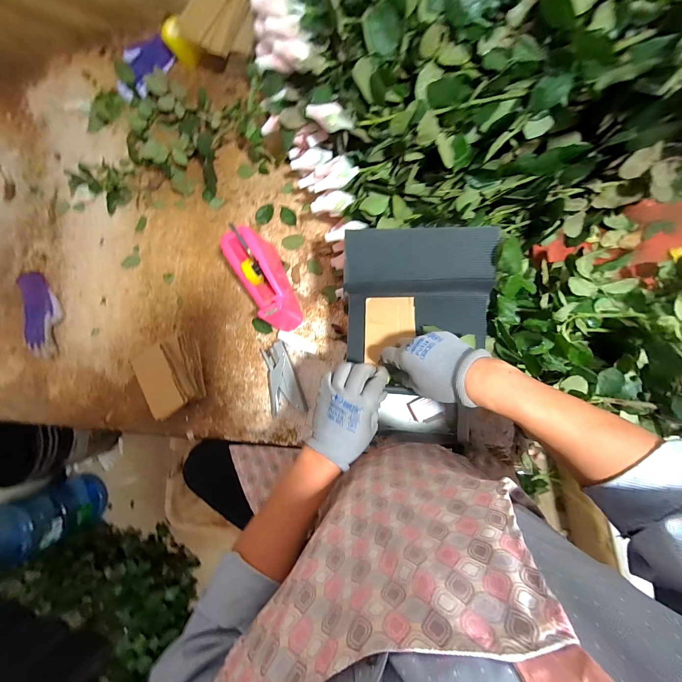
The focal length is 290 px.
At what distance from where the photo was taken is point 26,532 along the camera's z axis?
46.27 inches

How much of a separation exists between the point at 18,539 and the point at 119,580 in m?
0.429

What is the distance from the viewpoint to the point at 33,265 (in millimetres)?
730

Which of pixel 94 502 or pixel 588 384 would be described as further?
pixel 94 502

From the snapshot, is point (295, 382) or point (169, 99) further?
point (169, 99)

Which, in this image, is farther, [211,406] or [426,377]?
[211,406]

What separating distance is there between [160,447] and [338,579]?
1746 mm

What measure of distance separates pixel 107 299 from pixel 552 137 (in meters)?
0.937

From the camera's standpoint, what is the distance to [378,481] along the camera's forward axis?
33.3 cm

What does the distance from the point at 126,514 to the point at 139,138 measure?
169.5 centimetres

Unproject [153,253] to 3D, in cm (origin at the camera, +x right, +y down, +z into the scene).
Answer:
(-44.4, -20.7, 68.5)

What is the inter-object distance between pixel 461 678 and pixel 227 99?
0.987 metres

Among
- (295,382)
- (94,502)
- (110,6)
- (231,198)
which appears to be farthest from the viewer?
(94,502)

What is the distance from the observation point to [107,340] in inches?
27.06

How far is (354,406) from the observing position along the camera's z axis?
1.201 feet

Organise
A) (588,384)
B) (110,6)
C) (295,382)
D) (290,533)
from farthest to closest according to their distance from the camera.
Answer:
(110,6) > (295,382) > (588,384) > (290,533)

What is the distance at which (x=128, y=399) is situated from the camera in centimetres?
65.8

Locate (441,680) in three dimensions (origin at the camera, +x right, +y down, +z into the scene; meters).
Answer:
(0.050, 0.170, 0.145)

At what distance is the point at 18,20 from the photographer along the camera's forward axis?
75.6 centimetres

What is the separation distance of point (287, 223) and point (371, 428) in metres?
0.480

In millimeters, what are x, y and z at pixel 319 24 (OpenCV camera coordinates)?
(-34, -494, 452)

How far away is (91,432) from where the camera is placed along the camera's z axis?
1.339m

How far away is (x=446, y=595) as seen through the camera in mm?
180
